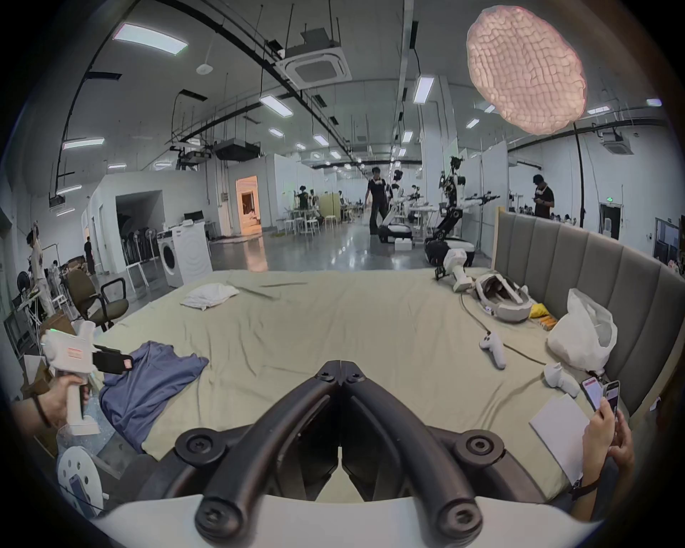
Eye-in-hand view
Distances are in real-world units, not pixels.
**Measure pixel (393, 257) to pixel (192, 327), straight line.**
299.0 centimeters

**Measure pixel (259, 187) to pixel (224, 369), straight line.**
799.3 centimeters

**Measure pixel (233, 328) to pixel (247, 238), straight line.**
660.9 centimeters

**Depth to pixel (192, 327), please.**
63.8 centimeters

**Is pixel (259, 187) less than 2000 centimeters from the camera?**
Yes

